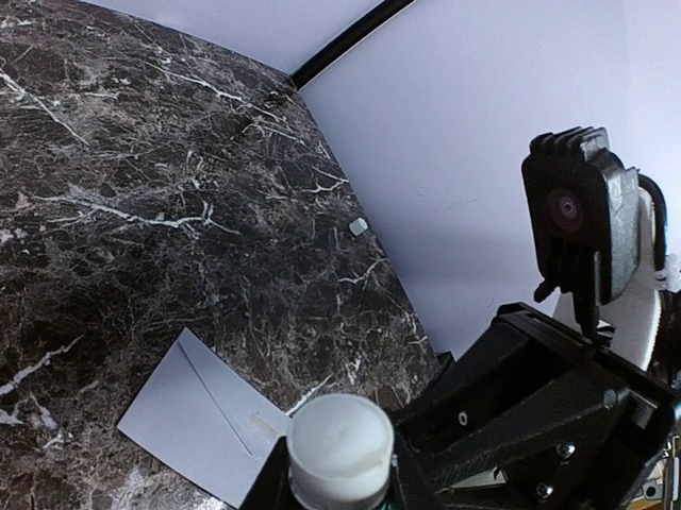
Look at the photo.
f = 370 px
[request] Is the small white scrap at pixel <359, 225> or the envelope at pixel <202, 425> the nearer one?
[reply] The envelope
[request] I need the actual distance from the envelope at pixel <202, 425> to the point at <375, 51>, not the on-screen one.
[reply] About 31.5 inches
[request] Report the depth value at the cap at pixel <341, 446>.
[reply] About 2.4 inches
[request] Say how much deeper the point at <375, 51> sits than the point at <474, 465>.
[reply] About 25.6 inches
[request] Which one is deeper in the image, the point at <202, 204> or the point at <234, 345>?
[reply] The point at <202, 204>
